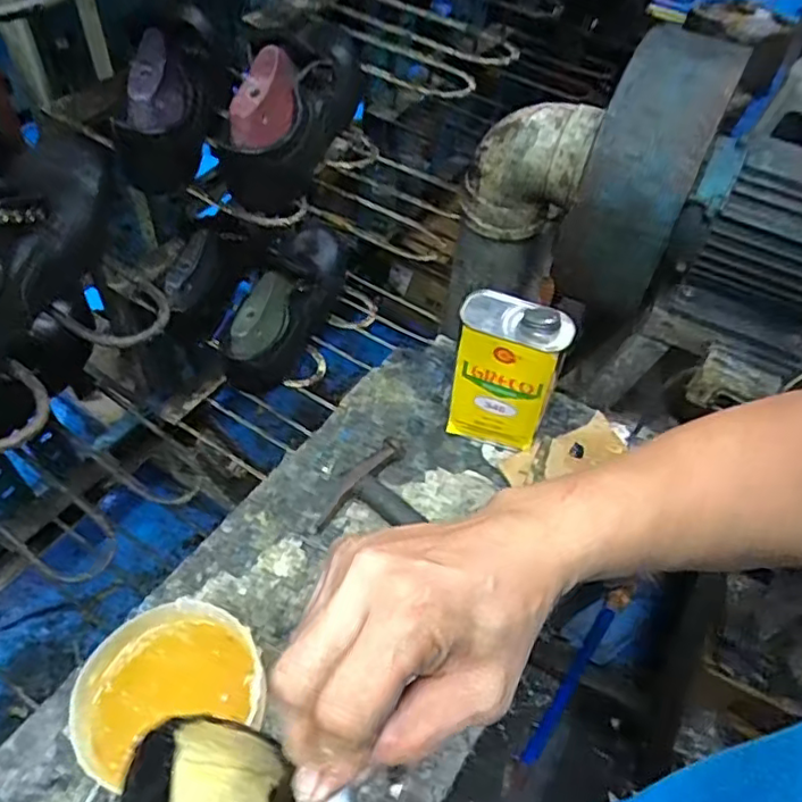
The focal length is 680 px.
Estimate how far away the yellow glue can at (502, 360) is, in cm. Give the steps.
Edge pixels: (523, 299), (487, 443)
True size ≈ 16.4 cm
Size in pixels = √((523 − 487)² + (443 − 299)²) = 148 px
Depth = focal length × true size ÷ size in pixels = 680 × 16.4 ÷ 148 = 75.4 cm
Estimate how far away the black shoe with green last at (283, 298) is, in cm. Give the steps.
Edge pixels: (327, 228), (241, 389)
True size ≈ 23.3 cm
Size in pixels = √((327 − 241)² + (389 − 228)²) = 183 px
Depth = focal length × true size ÷ size in pixels = 680 × 23.3 ÷ 183 = 86.6 cm
